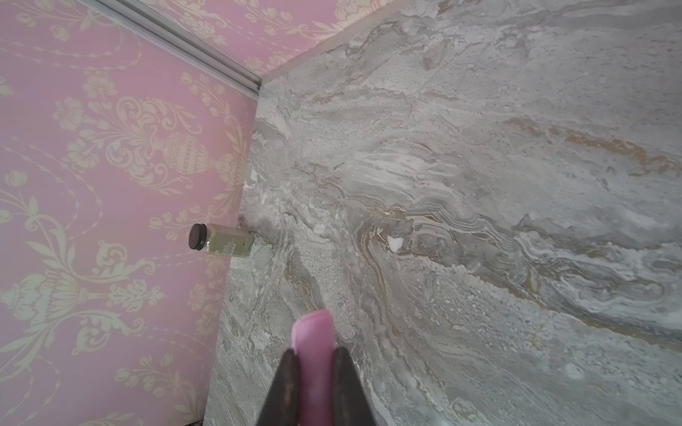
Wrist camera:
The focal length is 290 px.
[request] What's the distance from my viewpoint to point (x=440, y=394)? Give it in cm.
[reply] It's 27.7 cm away.
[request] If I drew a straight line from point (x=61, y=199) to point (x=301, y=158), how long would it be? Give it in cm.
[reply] Just about 45.0 cm.
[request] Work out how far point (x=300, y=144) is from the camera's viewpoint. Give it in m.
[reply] About 0.428 m.
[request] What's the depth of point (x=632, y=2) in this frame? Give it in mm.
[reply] Its depth is about 271 mm.
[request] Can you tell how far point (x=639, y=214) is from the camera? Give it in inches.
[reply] I'd estimate 9.5 in.
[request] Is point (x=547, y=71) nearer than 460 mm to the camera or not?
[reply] yes
